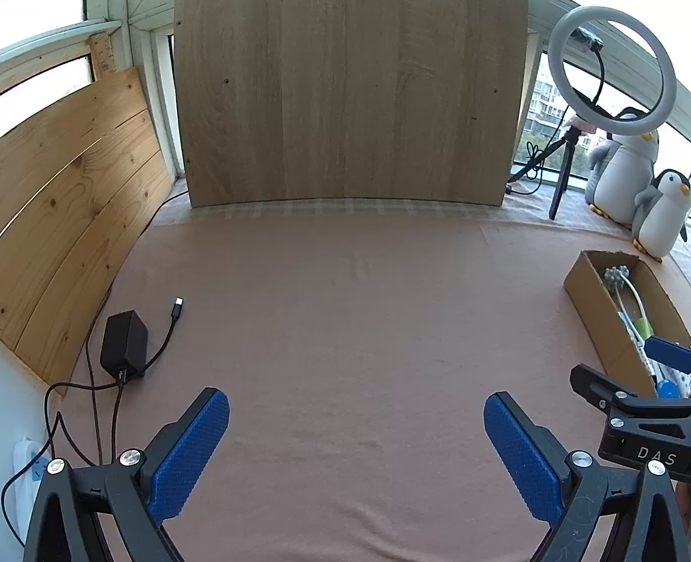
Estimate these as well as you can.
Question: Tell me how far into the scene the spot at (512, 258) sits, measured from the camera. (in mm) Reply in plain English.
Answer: The depth is 398 millimeters.

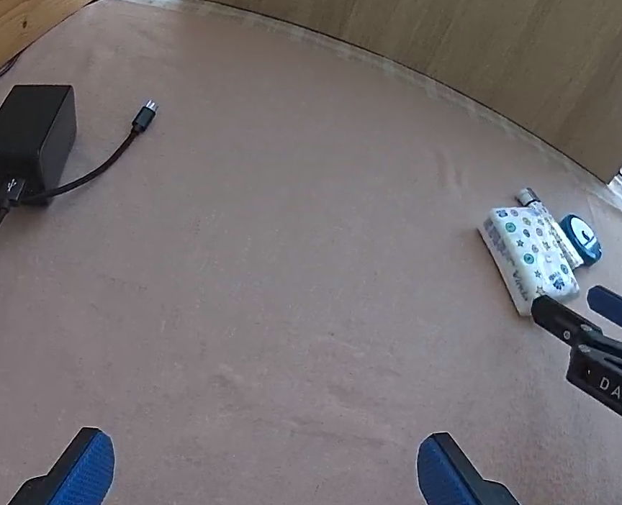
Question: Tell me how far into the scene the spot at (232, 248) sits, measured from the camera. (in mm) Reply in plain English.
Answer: The depth is 224 millimeters.

